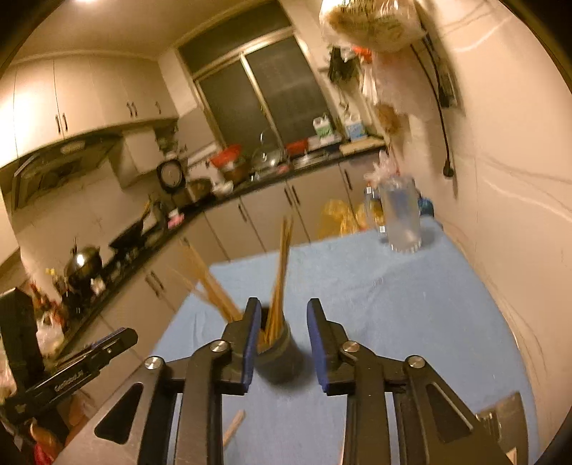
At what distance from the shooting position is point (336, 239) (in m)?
0.572

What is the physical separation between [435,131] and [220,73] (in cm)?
200.2

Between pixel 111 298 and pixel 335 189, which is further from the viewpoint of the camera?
pixel 335 189

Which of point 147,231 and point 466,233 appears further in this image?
point 147,231

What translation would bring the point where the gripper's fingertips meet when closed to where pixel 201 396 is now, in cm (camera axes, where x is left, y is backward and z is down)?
(2.5, 7.8, 0.8)

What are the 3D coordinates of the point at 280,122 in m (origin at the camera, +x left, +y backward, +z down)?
(0.017, -1.766, -1.129)

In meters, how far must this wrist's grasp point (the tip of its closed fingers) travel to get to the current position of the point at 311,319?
0.023

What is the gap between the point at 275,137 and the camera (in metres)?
1.840

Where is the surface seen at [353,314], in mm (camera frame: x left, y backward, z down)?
(-121, -346, 113)

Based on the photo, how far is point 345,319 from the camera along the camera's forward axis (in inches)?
13.57

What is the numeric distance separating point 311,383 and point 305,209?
1318 millimetres

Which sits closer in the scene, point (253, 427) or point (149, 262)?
point (253, 427)

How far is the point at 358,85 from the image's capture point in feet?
3.561

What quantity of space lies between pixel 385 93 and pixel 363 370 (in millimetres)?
660

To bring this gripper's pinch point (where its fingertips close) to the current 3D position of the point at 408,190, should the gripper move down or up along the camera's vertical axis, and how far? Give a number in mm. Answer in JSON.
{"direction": "up", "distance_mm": 145}

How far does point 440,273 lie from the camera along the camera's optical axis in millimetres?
327

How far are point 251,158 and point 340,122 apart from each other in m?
0.878

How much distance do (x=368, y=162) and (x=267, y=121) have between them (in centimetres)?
105.4

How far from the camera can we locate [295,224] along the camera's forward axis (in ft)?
5.170

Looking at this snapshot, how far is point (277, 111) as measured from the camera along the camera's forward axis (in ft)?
5.637

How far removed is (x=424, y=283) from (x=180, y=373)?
39.5 cm

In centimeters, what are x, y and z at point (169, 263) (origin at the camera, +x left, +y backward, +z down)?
(69.3, -123.8, 10.2)

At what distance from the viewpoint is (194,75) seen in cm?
157.1

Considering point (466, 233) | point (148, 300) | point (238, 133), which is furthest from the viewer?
point (238, 133)

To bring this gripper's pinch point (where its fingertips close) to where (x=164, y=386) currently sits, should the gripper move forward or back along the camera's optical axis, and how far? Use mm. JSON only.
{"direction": "back", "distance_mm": 73}

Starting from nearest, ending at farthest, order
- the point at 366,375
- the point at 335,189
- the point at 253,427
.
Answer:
the point at 366,375 → the point at 253,427 → the point at 335,189

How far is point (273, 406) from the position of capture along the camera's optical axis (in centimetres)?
24.8
